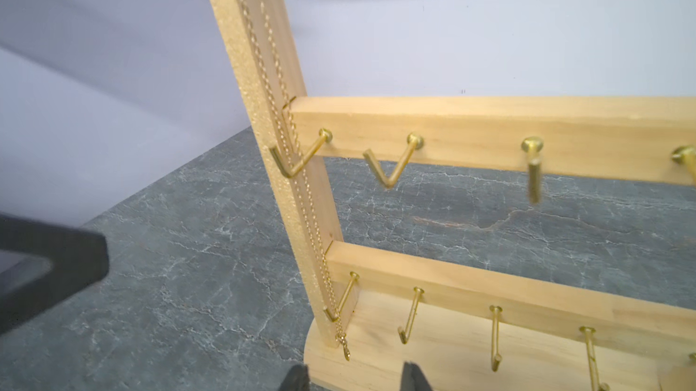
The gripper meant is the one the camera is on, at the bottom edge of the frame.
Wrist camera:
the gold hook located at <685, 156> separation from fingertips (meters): 0.11
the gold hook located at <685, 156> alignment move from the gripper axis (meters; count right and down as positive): 0.09, -0.06
